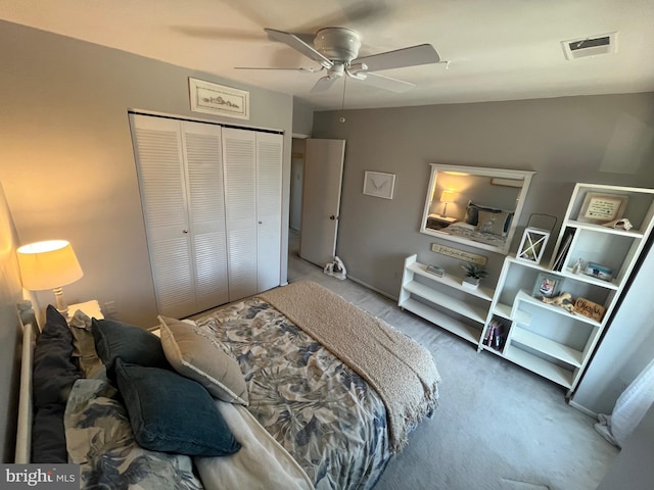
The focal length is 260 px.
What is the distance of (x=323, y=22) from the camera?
1294mm

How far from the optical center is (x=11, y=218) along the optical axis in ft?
5.57

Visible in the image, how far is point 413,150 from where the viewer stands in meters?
3.07

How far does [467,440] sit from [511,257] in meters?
1.52

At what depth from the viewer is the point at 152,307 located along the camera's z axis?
2.53 metres

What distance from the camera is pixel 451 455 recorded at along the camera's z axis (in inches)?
66.8

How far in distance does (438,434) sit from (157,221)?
2.81 meters

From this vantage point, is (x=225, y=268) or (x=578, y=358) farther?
(x=225, y=268)

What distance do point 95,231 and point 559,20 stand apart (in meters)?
3.08

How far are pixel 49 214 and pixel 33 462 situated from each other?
5.89 ft

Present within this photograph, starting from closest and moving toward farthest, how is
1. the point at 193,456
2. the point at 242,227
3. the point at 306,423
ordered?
the point at 193,456, the point at 306,423, the point at 242,227

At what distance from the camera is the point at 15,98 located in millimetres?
1624

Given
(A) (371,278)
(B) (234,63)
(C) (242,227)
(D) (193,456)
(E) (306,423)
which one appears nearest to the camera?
(D) (193,456)

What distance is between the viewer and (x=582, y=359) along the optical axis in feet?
6.90

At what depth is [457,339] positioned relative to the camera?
2.81 meters

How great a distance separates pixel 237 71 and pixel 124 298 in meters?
2.21

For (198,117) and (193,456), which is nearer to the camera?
(193,456)

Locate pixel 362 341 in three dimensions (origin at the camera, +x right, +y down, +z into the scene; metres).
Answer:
(0.24, 0.66, 1.80)

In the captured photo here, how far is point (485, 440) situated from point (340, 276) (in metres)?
2.54

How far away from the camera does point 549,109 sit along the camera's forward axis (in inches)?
86.6

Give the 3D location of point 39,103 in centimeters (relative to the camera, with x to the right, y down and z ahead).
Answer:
(-186, -91, 170)

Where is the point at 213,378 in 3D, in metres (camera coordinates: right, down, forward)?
(-0.52, 0.61, 1.19)

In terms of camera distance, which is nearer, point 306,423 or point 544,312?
point 306,423
